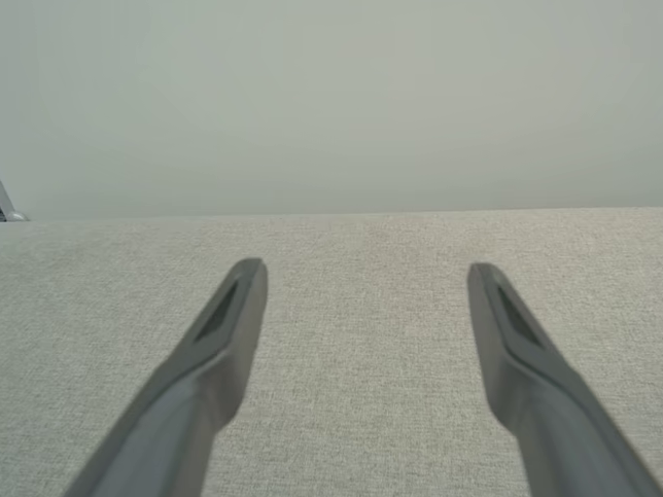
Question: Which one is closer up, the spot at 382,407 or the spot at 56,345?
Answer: The spot at 382,407.

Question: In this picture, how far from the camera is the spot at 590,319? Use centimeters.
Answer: 33.9 cm.

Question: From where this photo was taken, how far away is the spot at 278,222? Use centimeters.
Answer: 51.4 cm.

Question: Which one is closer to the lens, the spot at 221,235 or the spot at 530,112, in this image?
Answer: The spot at 221,235.

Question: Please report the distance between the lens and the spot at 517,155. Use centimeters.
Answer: 66.7 cm.

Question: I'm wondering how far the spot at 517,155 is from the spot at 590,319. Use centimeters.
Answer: 37.9 cm.

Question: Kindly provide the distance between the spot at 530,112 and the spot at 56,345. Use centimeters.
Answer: 57.9 cm.

